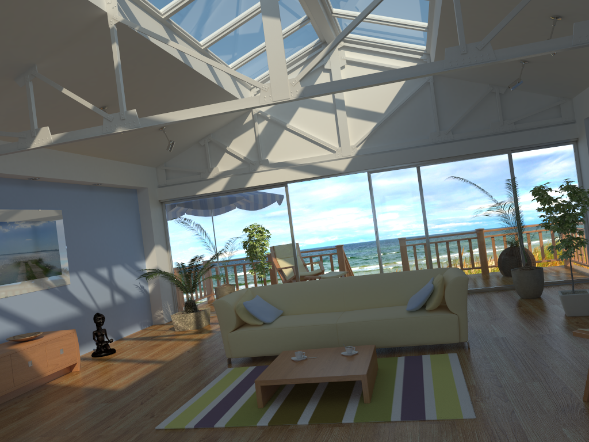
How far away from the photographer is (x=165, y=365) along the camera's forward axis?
17.4 ft

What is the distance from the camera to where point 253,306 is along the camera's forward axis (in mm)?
5070

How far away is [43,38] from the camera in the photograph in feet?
13.8

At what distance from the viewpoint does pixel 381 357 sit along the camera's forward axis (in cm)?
460

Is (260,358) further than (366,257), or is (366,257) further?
(366,257)

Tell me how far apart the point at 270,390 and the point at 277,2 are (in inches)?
117

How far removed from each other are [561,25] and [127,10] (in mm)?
4049

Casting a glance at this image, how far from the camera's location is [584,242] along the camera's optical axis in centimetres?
517

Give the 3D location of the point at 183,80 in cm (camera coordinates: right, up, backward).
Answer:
(-134, 168, -612)

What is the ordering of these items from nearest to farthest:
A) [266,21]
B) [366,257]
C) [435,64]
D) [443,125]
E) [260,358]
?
[435,64]
[266,21]
[260,358]
[443,125]
[366,257]

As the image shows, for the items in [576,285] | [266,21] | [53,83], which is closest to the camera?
[266,21]

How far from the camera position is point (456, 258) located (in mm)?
7481

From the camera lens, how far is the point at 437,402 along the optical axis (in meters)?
3.32

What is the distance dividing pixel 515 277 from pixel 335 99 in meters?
3.63

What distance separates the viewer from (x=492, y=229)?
24.2ft

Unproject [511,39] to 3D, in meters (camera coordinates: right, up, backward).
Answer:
(2.33, 1.95, -5.48)

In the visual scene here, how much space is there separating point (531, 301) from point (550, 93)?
2.94 metres

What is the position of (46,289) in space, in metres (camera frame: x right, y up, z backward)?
(-2.91, -0.81, -6.00)

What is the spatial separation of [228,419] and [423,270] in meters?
2.72

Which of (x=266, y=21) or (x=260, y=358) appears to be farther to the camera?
(x=260, y=358)

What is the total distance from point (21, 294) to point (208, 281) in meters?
3.24

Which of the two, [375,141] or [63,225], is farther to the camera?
[375,141]

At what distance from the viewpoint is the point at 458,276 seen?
14.9ft
